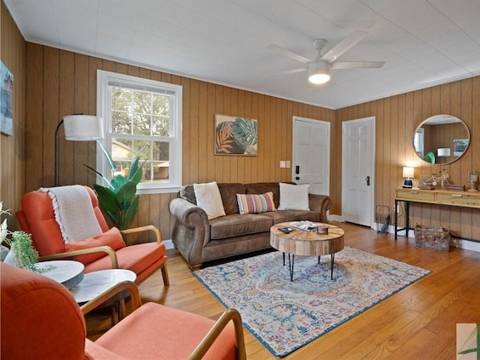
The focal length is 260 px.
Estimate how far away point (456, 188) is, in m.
3.760
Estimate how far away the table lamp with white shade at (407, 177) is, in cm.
432.4
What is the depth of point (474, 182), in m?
3.650
